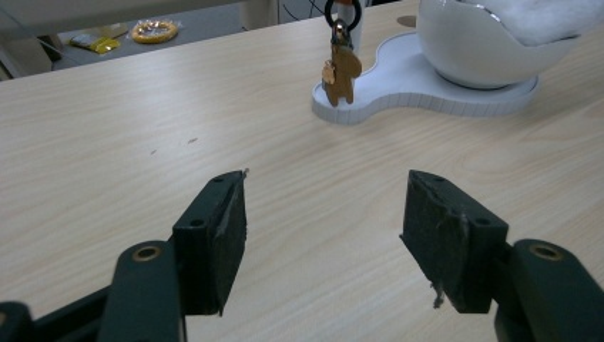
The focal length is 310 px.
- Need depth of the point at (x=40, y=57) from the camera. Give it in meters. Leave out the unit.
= 1.471
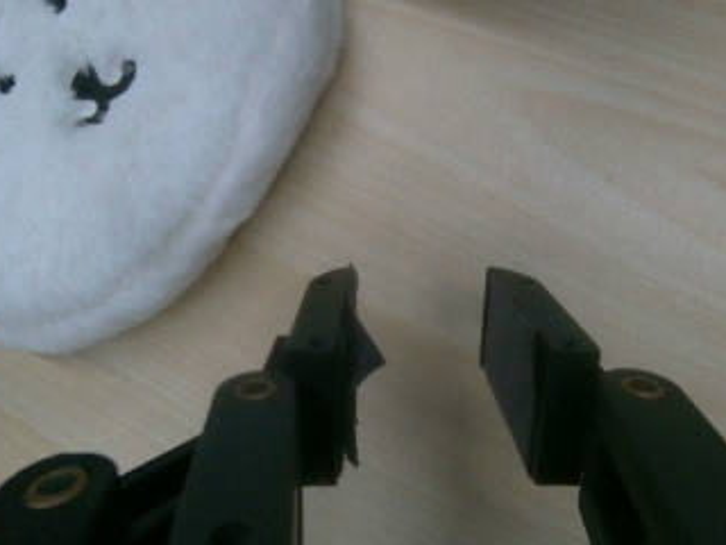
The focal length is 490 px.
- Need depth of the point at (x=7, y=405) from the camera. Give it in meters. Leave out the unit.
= 0.164
